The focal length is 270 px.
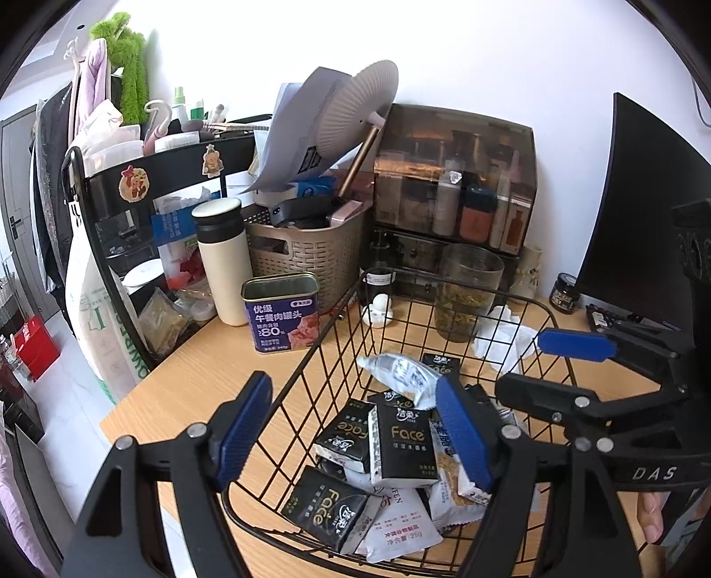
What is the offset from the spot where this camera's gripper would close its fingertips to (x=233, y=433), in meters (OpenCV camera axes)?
(-0.037, 0.006, -0.058)

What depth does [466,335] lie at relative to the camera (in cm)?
36.4

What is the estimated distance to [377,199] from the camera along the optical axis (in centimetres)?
39.5

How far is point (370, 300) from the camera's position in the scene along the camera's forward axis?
41.2 centimetres

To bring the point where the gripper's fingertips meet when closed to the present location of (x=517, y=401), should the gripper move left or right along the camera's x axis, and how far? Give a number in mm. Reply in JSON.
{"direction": "right", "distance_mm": 80}

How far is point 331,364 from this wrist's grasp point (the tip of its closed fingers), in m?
0.211

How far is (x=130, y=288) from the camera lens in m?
0.495

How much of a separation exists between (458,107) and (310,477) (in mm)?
573

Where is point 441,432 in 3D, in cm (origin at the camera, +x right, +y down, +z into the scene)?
(7.4, 10.8, 20.0)

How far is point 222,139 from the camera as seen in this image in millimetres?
318

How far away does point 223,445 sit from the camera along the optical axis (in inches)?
2.61

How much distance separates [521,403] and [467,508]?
0.359 feet

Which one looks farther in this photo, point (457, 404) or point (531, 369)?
point (531, 369)

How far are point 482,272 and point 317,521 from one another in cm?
30.1

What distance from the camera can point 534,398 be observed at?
0.098 meters

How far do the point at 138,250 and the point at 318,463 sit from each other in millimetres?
751

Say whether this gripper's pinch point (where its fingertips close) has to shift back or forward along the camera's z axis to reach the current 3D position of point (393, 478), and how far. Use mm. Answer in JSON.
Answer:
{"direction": "forward", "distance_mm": 20}

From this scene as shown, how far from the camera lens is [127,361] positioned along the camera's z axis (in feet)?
0.952

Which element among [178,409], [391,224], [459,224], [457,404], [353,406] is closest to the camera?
[457,404]

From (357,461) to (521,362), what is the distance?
281 millimetres

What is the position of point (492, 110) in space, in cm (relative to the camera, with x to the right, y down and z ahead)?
(25.4, -34.9, 35.4)

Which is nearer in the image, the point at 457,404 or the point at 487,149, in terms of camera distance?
the point at 457,404

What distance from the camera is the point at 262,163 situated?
10.81 inches

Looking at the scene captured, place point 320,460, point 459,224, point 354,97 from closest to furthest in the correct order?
point 320,460, point 354,97, point 459,224

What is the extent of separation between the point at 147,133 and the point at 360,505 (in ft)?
1.630

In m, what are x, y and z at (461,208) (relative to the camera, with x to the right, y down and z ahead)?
(0.159, -0.137, 0.358)
